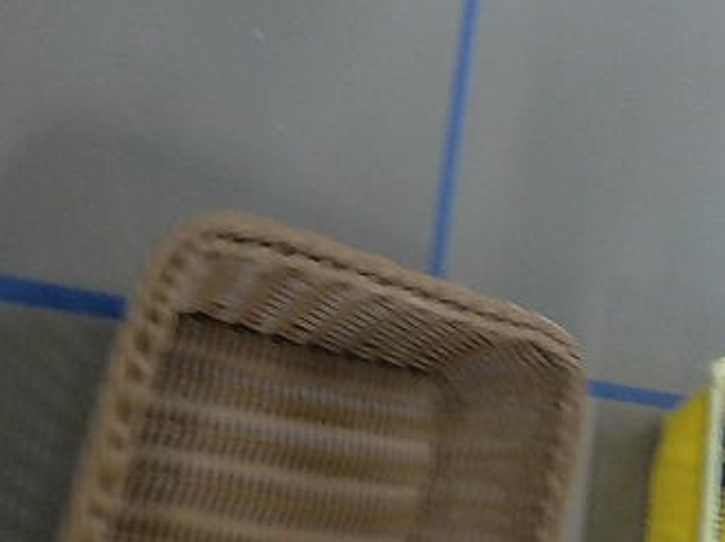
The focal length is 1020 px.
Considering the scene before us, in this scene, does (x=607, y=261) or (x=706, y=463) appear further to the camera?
(x=607, y=261)

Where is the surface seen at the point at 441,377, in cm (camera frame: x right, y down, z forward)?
(4.0, 5.4, 51.6)

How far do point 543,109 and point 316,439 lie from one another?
9.42 inches

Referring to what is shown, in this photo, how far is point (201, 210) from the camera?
1.432ft

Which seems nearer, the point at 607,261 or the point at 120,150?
the point at 120,150

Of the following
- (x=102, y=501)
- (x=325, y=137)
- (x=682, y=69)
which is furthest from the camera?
(x=682, y=69)

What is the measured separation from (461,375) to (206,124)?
0.591 feet

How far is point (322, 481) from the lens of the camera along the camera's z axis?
18.56 inches

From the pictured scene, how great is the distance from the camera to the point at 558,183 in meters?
0.59

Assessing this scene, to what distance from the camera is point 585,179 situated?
0.61 m

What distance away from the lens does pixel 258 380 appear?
0.45m

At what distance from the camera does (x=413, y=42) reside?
1.702 ft

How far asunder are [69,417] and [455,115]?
0.26m

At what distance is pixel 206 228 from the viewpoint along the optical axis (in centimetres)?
36.5

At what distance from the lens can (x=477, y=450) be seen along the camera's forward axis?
0.51 metres

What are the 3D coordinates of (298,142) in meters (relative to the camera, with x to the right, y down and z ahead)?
(-0.030, -0.060, 0.471)

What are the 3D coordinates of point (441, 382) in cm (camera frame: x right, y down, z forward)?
(4.0, 5.6, 51.6)

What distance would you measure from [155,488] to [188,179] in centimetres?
12.9

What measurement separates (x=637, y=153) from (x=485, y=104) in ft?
0.46

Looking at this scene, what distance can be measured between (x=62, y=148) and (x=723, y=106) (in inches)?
18.98

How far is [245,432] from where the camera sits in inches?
17.47

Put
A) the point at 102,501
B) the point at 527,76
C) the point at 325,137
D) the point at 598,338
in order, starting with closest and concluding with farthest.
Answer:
the point at 102,501, the point at 325,137, the point at 527,76, the point at 598,338
